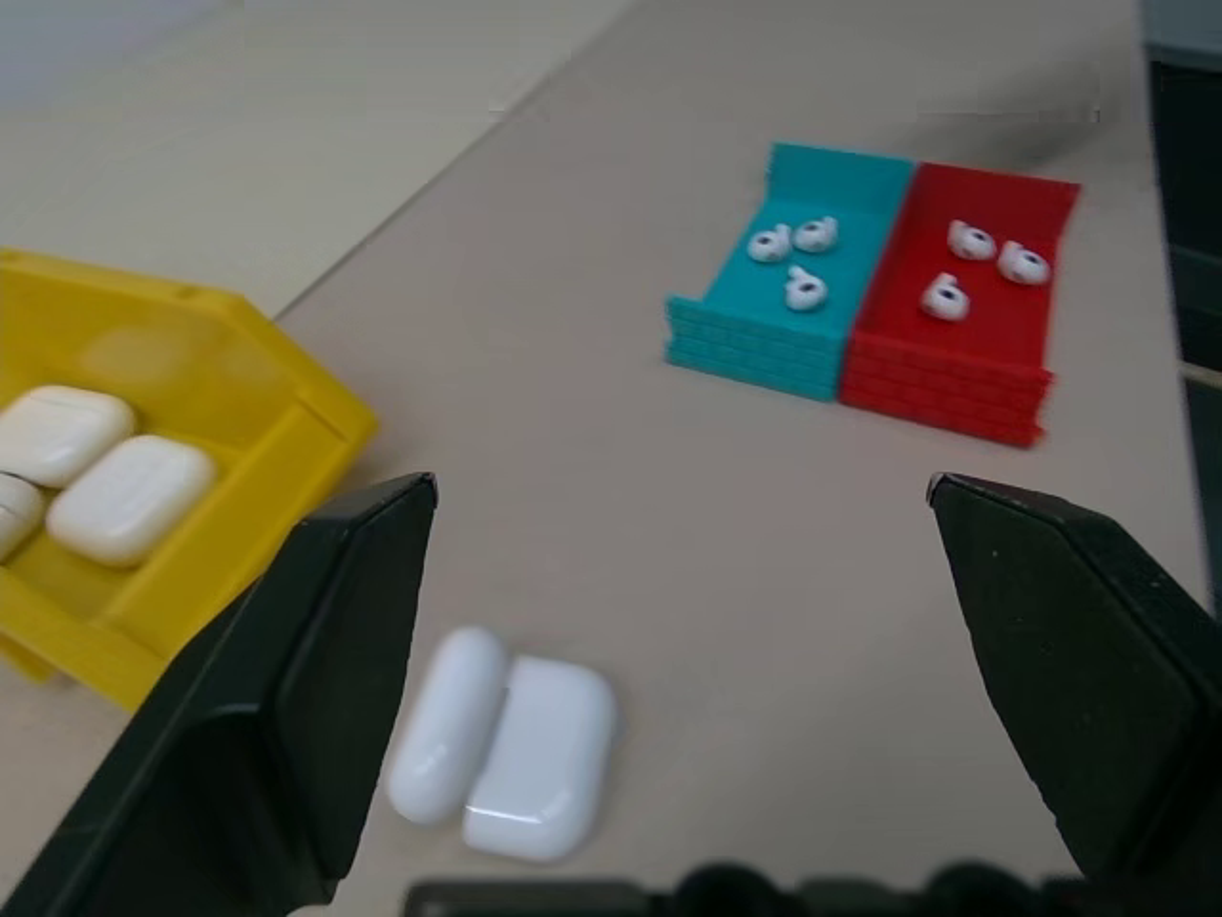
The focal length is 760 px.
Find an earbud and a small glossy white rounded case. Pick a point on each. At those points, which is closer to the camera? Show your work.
Earbud: pixel (969, 243), depth ≈ 33.6 cm
Small glossy white rounded case: pixel (125, 505), depth ≈ 25.3 cm
Comparison: 25.3 < 33.6
Closer: small glossy white rounded case
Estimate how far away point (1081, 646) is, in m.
0.072
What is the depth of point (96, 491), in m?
0.258
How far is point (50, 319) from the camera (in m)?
0.270
